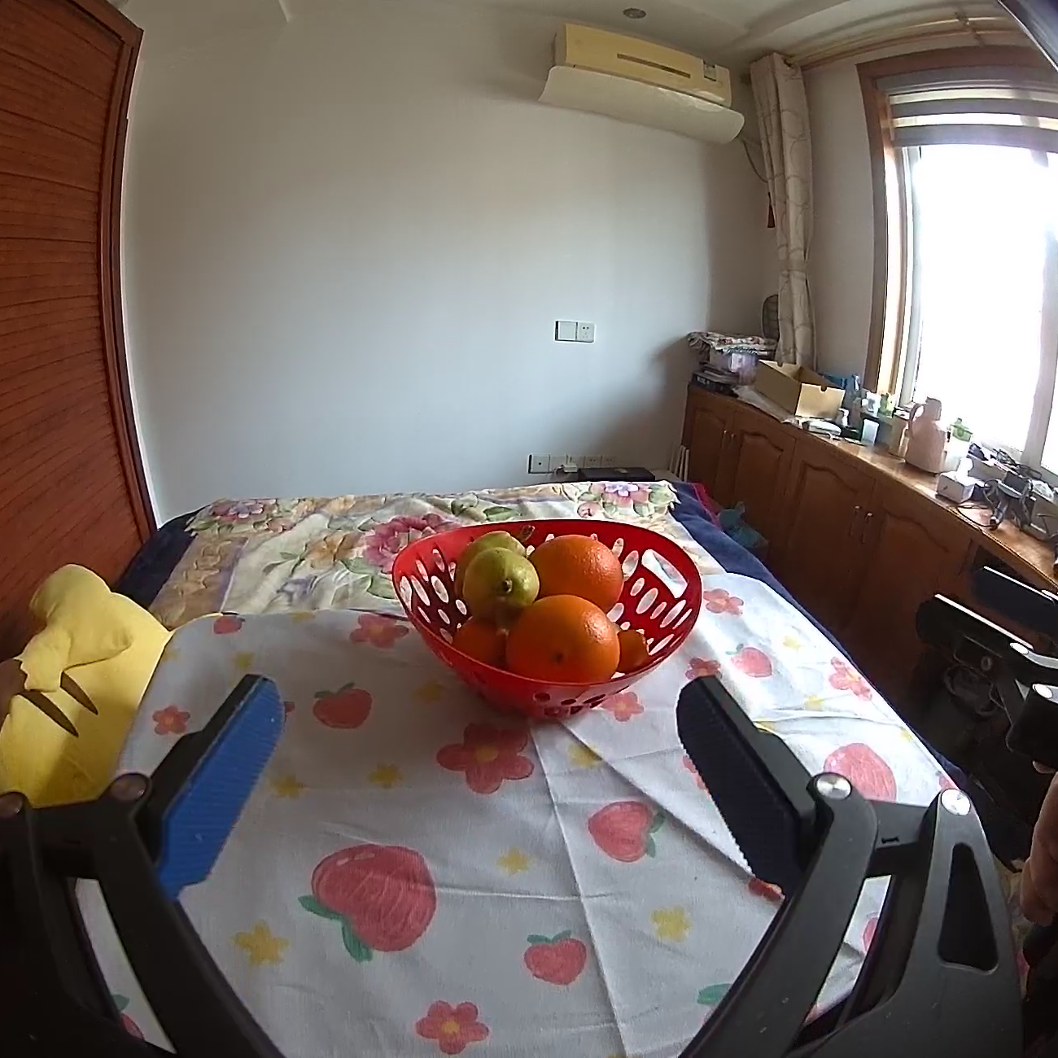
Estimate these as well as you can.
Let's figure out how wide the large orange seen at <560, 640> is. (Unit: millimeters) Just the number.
74
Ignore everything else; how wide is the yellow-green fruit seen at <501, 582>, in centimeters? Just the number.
5.5
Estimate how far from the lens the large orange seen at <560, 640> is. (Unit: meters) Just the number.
0.316
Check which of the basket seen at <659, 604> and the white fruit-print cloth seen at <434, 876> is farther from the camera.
basket
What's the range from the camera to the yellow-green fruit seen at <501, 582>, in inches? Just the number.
14.0
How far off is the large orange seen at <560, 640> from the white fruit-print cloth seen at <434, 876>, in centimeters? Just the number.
17.1
